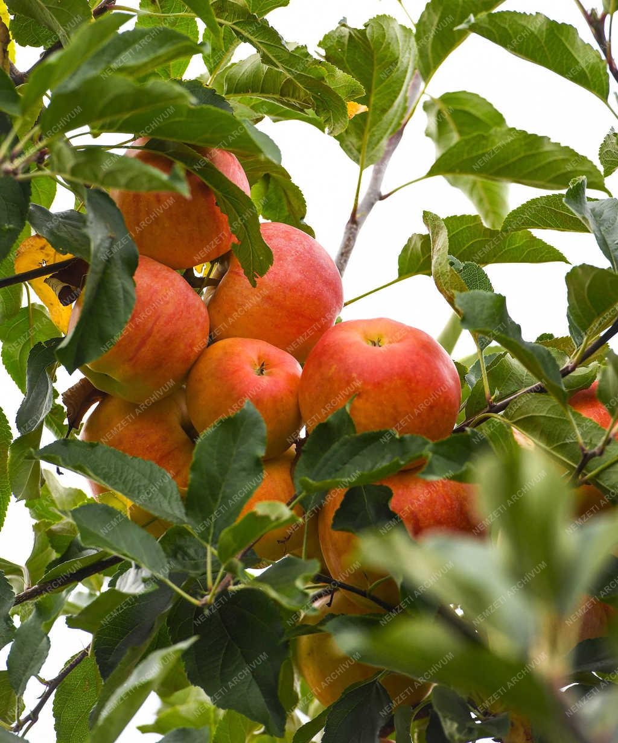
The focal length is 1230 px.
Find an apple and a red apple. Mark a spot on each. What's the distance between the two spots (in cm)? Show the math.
Apple: pixel (381, 379), depth ~ 59.6 cm
Red apple: pixel (413, 514), depth ~ 57.6 cm
Gap across the image ~ 6.5 cm
Depth gap = 59.6 - 57.6 = 2.0 cm
Straight-line distance = sqrt(gap across the image**2 + depth gap**2) = sqrt(6.5**2 + 2.0**2) = 6.8 cm
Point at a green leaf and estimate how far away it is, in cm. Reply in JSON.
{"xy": [102, 284], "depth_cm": 52.3}
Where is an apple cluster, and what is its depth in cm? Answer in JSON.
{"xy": [265, 368], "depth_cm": 63.6}
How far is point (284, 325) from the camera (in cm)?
65.9
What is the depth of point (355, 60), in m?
0.686
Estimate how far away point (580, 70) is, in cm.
62.2
